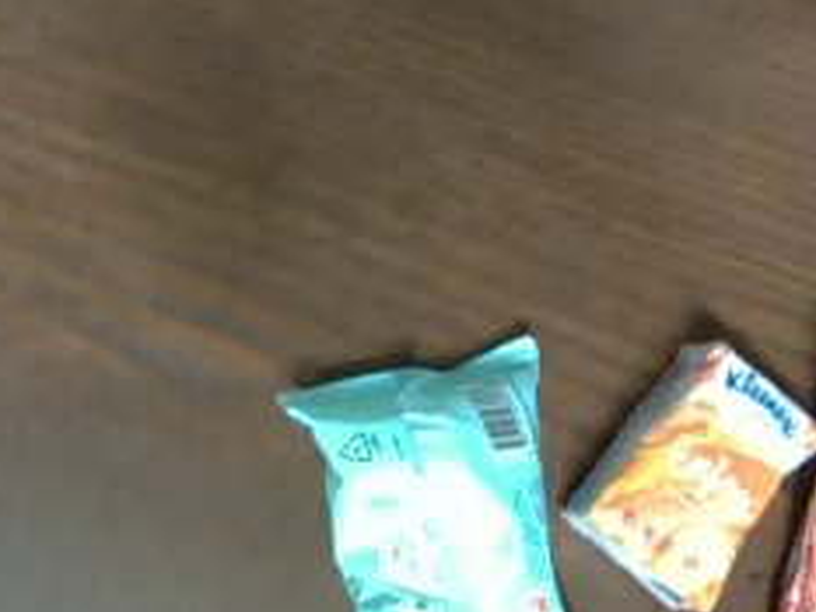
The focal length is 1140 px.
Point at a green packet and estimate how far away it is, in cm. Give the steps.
Location: (429, 435)
Edges: (348, 588), (549, 539)
Size in the image = √((549 - 348)² + (588 - 539)²) = 207 px
Real size ≈ 6.3 cm
Depth = focal length × real size / size in the image = 1140 × 6.3 / 207 = 34.7 cm
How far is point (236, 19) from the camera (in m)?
0.367
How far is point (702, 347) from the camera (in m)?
0.364
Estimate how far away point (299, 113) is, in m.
0.369
